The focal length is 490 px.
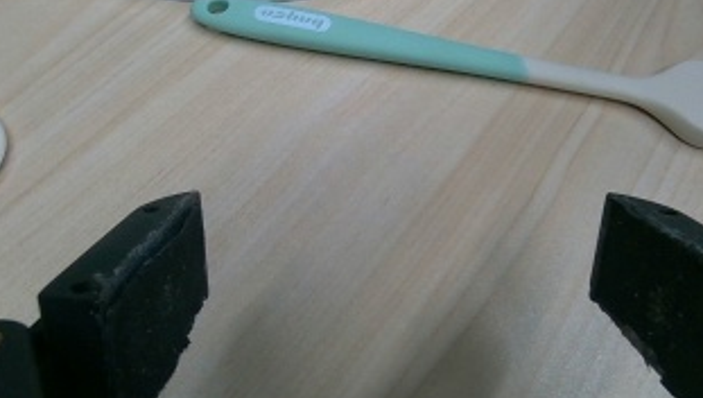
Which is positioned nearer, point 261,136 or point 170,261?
point 170,261

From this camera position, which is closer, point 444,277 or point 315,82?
point 444,277

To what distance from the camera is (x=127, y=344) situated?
6.7 cm

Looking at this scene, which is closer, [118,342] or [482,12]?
[118,342]

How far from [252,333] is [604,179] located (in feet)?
0.358

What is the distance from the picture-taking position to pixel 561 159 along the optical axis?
0.146 m

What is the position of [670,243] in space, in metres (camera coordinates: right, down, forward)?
(0.049, 0.007, 0.074)

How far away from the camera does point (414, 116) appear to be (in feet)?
0.491

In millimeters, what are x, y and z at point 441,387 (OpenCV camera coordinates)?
(21, 44, 115)

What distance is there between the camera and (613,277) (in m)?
0.086

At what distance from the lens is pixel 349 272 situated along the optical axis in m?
0.127

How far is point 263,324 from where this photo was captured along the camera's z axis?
0.119 meters

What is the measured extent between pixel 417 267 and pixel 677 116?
0.098 metres

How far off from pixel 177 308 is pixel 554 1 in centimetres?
16.8

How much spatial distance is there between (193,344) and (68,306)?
5.8cm

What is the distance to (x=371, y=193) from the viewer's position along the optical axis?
0.449ft

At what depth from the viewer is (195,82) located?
0.150m

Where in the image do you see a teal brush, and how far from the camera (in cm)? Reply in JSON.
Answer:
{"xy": [489, 57], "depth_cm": 15.4}
